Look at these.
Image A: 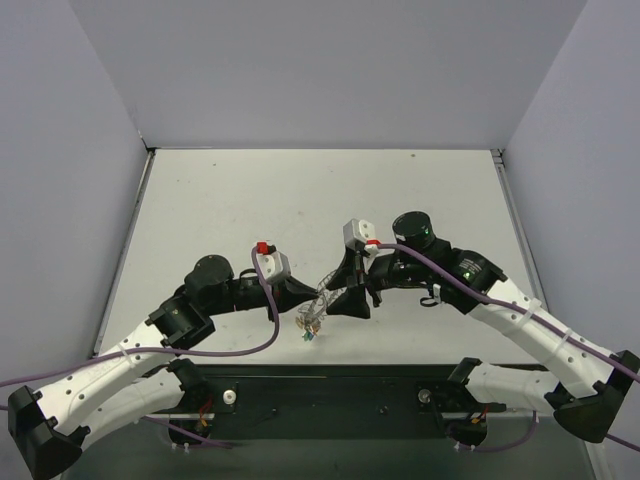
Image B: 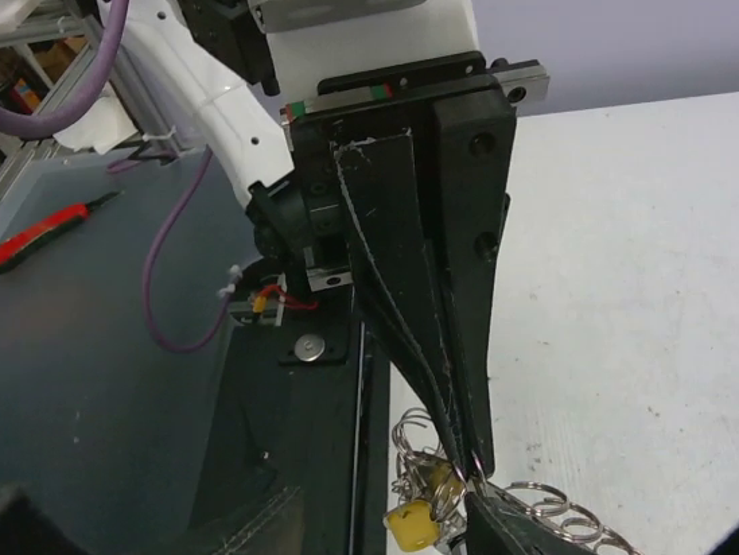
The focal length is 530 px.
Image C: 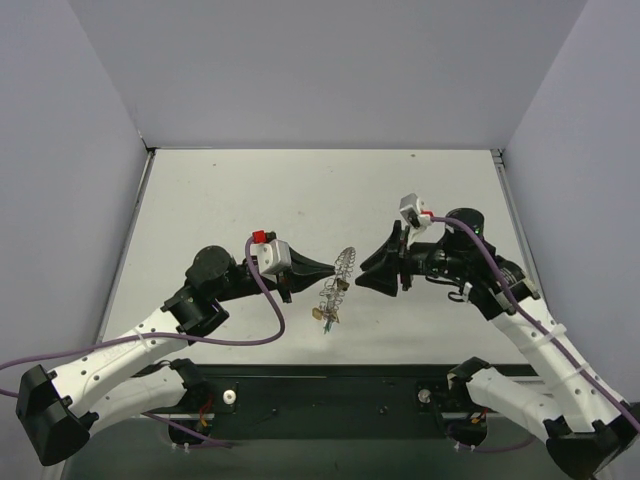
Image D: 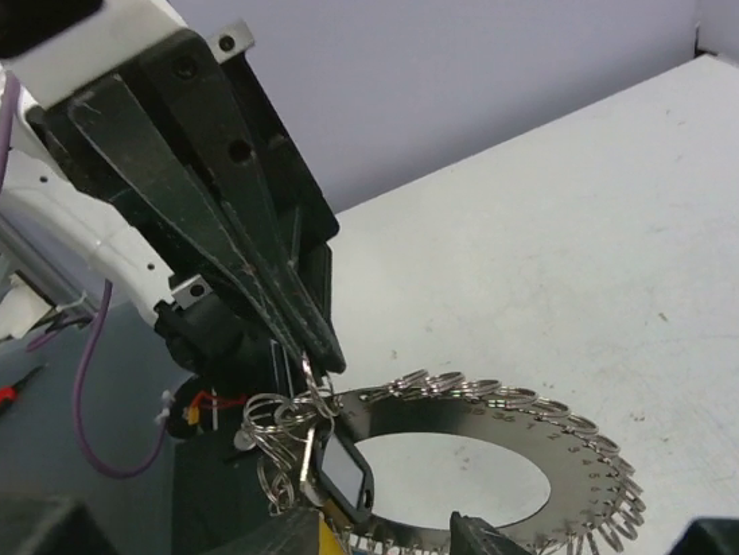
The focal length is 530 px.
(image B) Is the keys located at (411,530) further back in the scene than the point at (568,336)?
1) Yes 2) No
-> 2) No
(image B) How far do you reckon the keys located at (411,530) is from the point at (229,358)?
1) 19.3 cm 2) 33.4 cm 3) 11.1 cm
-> 2) 33.4 cm
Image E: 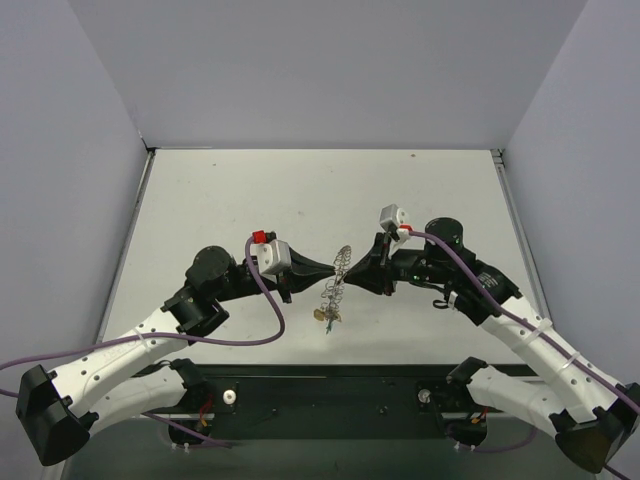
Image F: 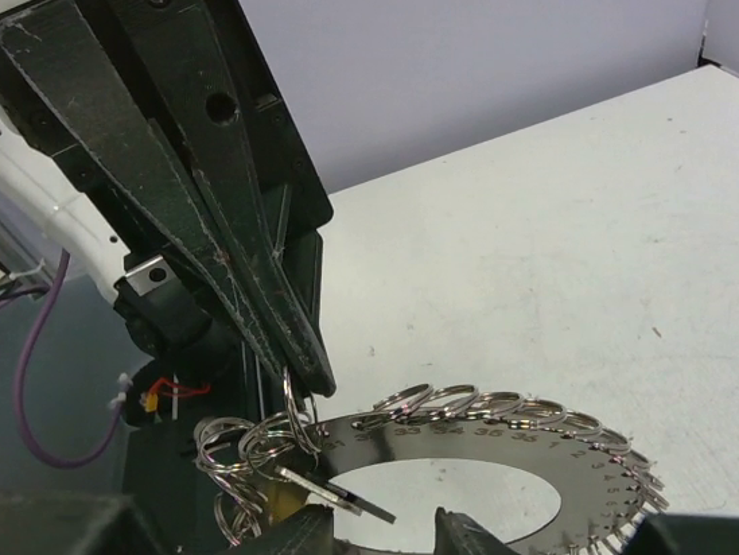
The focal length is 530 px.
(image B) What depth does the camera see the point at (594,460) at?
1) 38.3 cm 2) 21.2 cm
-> 1) 38.3 cm
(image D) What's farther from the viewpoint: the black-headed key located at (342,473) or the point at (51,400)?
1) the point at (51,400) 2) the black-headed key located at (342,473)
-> 1) the point at (51,400)
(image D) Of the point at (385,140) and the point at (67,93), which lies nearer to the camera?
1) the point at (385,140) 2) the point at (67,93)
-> 2) the point at (67,93)
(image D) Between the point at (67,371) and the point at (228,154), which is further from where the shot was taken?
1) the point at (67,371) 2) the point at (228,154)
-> 1) the point at (67,371)
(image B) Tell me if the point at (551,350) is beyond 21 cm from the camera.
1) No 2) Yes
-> 2) Yes
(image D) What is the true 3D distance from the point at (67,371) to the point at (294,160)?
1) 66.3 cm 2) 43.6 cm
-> 1) 66.3 cm
